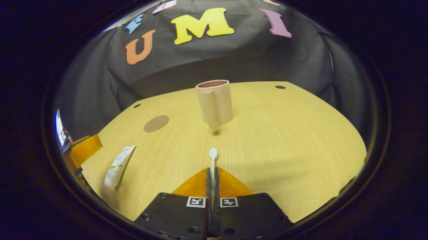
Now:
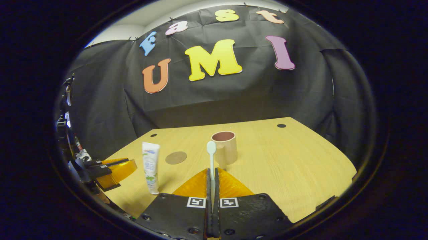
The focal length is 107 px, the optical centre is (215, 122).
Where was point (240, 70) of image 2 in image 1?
[231, 31]
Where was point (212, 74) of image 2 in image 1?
[200, 35]
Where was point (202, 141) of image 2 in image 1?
[189, 102]
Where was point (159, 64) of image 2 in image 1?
[143, 36]
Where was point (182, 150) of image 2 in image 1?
[164, 114]
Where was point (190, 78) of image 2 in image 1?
[176, 42]
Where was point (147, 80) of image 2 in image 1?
[130, 52]
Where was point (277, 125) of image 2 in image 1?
[275, 86]
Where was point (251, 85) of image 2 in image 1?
[244, 45]
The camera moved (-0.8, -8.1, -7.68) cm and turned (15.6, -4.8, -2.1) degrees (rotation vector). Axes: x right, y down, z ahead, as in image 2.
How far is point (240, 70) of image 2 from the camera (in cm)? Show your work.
Same point in image 1: (231, 31)
Lens distortion: too large to triangulate
Estimated depth ≈ 54.7 cm
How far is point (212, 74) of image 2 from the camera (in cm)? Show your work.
Same point in image 1: (200, 35)
Lens distortion: too large to triangulate
Estimated depth ≈ 59.5 cm
